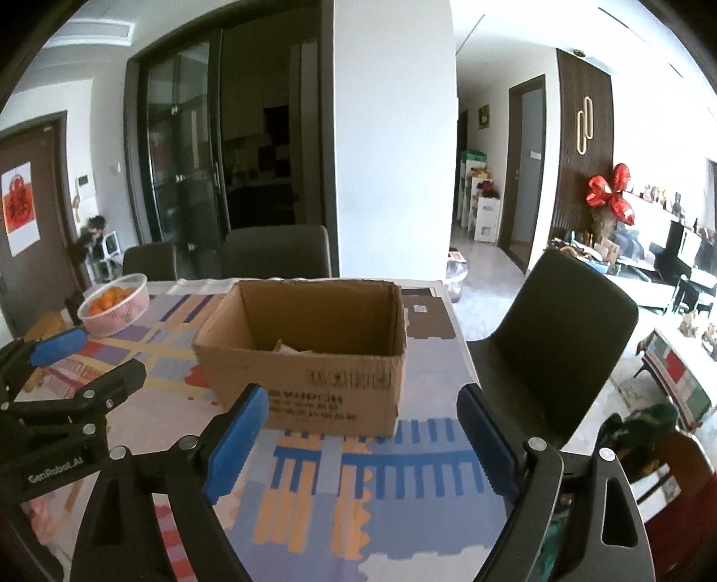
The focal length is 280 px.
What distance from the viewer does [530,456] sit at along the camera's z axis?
63 mm

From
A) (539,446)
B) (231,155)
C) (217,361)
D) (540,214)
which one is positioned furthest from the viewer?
(231,155)

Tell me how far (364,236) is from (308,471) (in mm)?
1276

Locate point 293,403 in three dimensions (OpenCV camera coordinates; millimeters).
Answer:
(-78, 107, 291)

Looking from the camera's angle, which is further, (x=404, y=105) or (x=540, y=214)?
(x=540, y=214)

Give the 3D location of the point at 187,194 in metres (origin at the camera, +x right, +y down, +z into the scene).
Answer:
(-1.177, -0.769, 1.469)

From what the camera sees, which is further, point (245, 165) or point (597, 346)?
point (245, 165)

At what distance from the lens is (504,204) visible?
2946mm

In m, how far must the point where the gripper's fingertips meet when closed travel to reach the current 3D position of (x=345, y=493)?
0.220

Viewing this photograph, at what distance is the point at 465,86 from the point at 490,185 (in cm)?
166.2

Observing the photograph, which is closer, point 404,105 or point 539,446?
point 539,446

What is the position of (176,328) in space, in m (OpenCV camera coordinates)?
(-0.431, 0.047, 0.535)

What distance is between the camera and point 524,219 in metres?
2.897

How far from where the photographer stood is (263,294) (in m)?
0.383

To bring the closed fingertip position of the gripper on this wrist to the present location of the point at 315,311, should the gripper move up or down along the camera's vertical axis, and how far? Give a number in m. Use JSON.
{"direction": "up", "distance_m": 0.032}

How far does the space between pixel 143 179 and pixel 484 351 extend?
2.309 meters

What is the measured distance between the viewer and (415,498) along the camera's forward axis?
0.253 meters

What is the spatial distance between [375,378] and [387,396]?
0.105 ft

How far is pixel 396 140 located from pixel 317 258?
2.599ft

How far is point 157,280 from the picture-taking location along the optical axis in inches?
31.37

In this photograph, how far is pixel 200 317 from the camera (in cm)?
57.6

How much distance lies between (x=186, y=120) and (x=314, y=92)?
872mm

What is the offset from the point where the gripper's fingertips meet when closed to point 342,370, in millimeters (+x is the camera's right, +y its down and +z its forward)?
(-20, 21, 124)

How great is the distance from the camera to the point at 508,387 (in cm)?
66.3

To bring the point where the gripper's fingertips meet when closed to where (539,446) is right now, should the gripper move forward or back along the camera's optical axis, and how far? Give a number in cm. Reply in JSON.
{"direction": "back", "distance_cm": 6.5}

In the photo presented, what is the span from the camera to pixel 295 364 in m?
0.254

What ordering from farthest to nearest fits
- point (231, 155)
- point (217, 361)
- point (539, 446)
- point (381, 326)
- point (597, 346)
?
point (231, 155) → point (597, 346) → point (381, 326) → point (217, 361) → point (539, 446)
